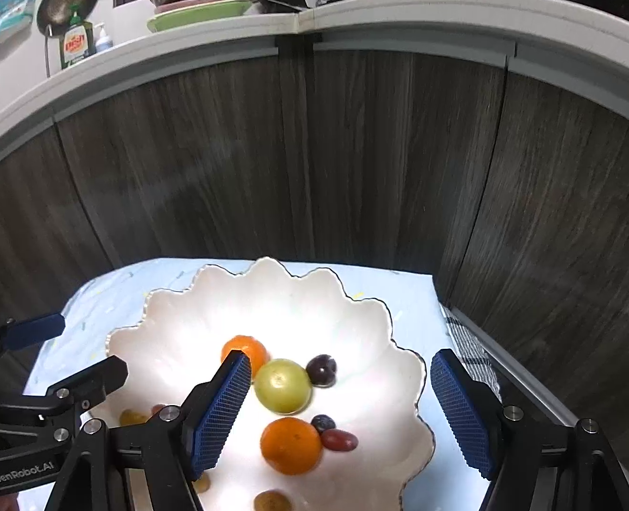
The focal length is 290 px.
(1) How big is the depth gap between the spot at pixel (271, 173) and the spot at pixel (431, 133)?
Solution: Approximately 266 millimetres
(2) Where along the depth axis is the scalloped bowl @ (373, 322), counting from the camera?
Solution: Approximately 239 millimetres
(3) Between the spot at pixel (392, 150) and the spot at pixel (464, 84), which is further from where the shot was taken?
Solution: The spot at pixel (392, 150)
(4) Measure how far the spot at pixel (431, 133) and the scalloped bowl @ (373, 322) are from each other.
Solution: Approximately 221 millimetres
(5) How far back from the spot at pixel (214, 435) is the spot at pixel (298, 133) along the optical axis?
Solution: Approximately 471 millimetres
